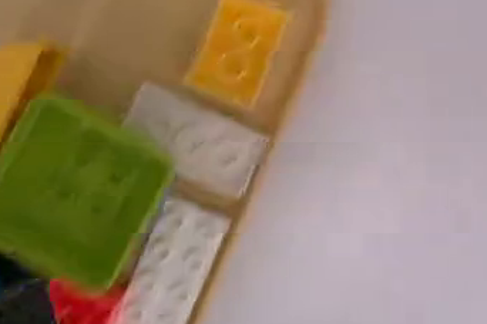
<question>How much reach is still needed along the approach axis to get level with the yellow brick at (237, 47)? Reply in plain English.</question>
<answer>170mm.</answer>
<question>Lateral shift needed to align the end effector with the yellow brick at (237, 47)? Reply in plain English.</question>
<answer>Something like 40mm to the left.</answer>
